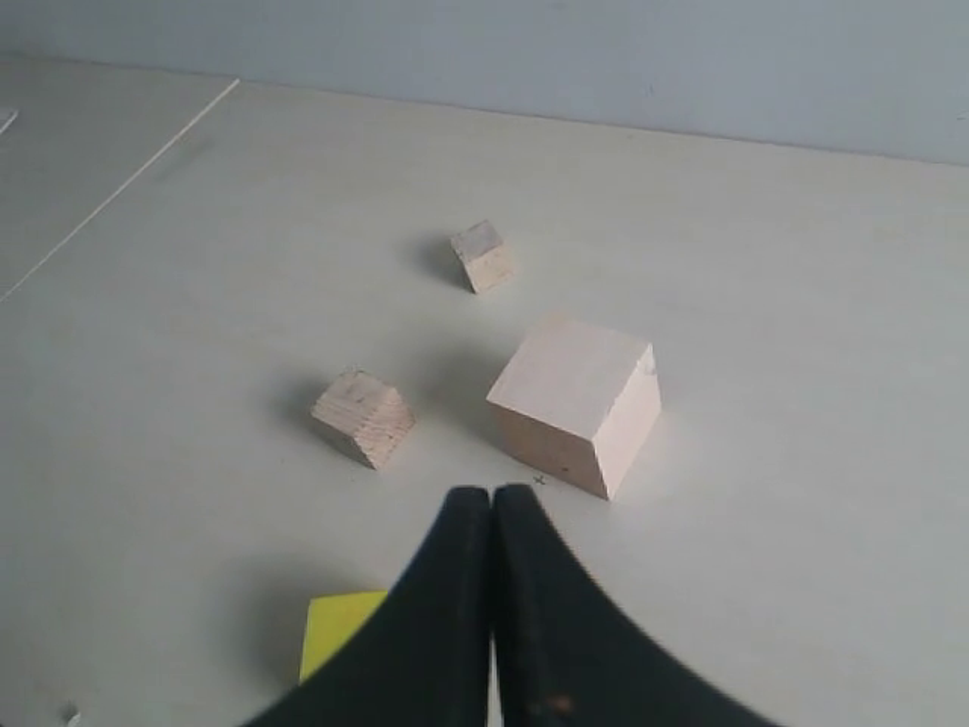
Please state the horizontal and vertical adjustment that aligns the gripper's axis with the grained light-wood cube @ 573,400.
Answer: right by 59 millimetres / down by 126 millimetres
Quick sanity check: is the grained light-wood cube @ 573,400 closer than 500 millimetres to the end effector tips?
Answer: yes
